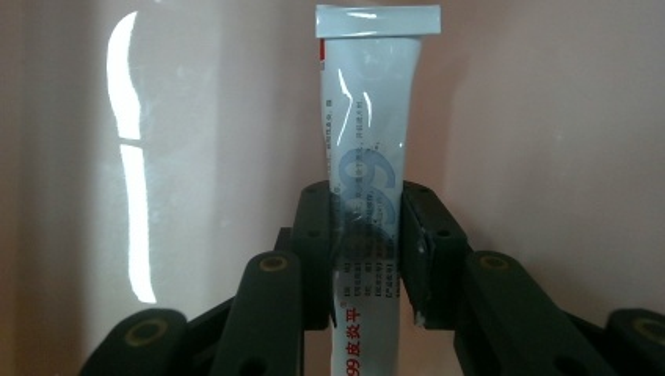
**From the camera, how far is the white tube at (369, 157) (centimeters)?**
About 9.3 centimeters from the camera.

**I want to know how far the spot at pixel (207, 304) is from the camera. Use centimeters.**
It's roughly 14.6 centimeters from the lens.

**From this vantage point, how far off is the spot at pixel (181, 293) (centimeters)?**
I'd say 14.2 centimeters.

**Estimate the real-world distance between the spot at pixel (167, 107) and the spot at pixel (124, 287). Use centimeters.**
Looks like 7.4 centimeters.

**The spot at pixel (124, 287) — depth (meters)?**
I'd estimate 0.136 meters.

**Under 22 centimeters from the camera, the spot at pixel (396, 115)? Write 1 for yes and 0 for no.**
1

